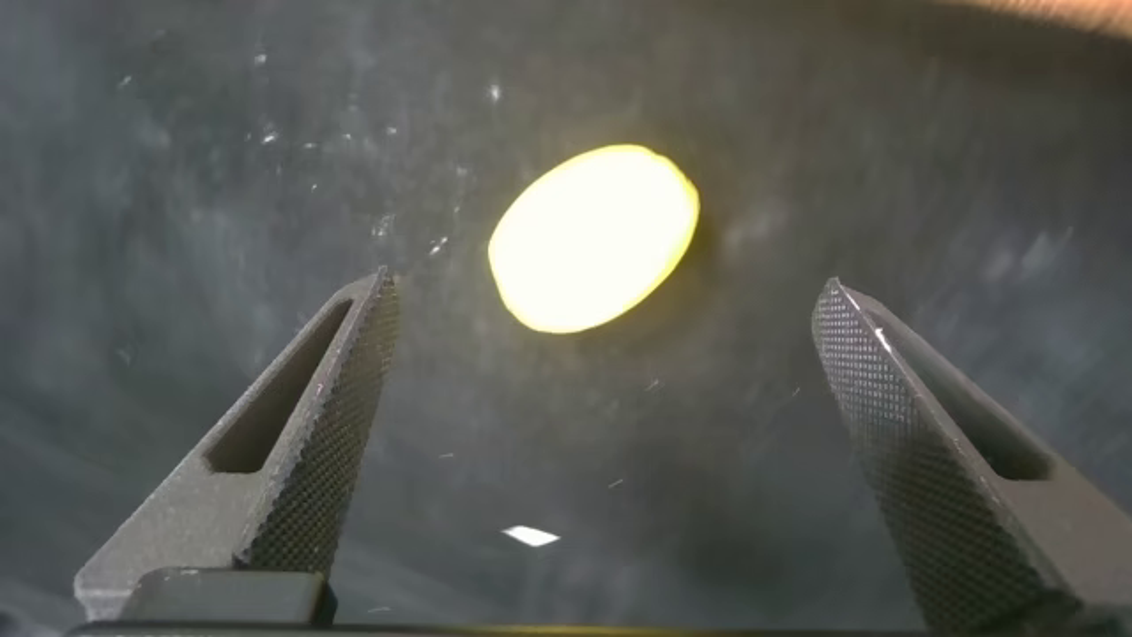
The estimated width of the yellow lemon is 80 millimetres.
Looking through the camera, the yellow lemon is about 206 millimetres away.
